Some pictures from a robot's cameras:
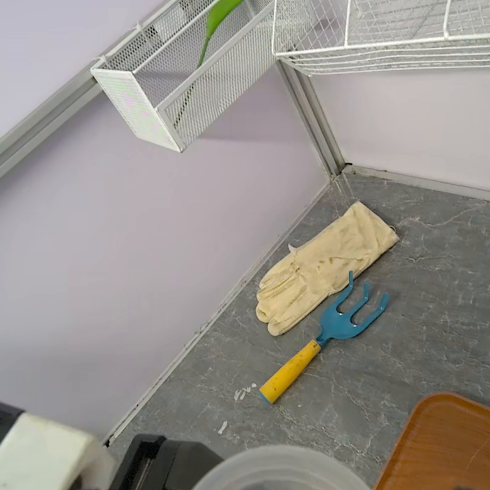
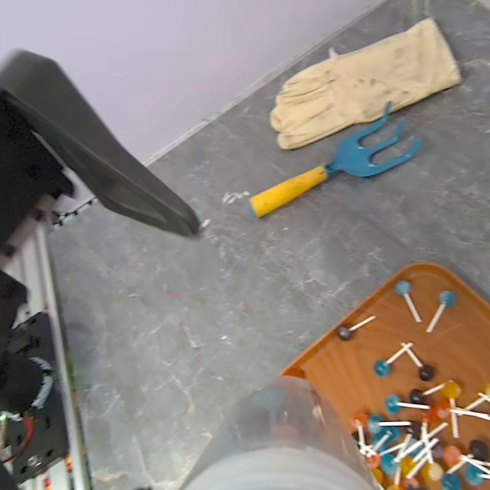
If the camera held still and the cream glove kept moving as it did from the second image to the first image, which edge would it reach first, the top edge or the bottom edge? the bottom edge
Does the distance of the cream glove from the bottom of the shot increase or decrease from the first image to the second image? increase
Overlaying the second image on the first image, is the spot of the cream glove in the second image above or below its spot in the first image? above
